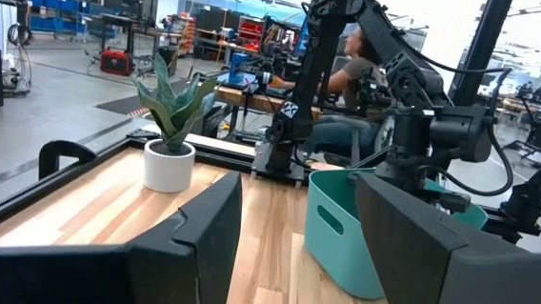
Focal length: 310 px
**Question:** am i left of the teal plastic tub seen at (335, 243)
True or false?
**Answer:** true

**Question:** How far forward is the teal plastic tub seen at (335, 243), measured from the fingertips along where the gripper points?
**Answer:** about 26.1 cm

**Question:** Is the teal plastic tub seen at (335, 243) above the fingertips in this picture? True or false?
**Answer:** false

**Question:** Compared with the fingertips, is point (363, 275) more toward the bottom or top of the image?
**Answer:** bottom

